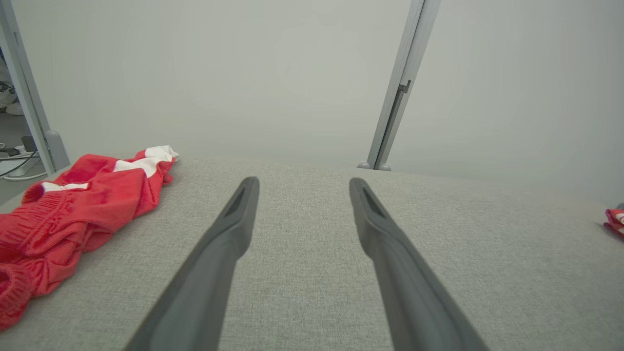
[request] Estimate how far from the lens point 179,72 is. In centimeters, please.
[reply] Estimated at 61.6 cm.
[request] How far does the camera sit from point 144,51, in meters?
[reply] The depth is 0.588 m.
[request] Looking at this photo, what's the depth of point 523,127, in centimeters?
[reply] I'd estimate 71.4 cm.
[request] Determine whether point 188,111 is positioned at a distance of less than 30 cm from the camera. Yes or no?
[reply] no
